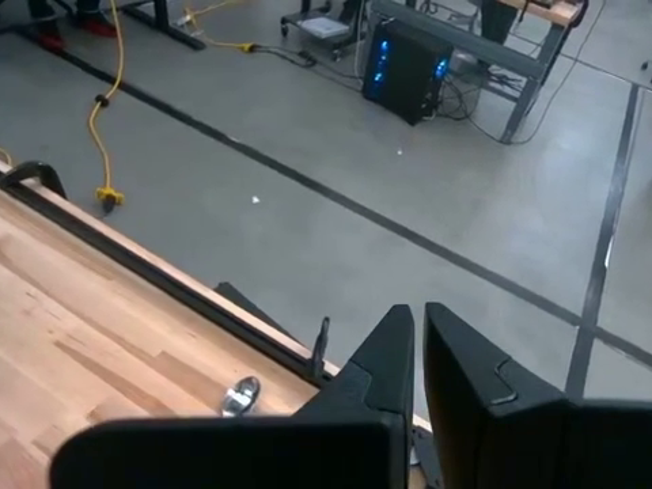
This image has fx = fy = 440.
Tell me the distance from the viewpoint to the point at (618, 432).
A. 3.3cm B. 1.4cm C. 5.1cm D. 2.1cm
A
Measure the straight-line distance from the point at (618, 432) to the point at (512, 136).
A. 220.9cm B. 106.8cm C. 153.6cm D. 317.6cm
D
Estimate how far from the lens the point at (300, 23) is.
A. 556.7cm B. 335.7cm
B
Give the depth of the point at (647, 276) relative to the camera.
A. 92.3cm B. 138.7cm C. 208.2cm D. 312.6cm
C
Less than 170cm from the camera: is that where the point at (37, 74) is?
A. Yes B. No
B
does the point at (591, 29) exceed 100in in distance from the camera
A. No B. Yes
B
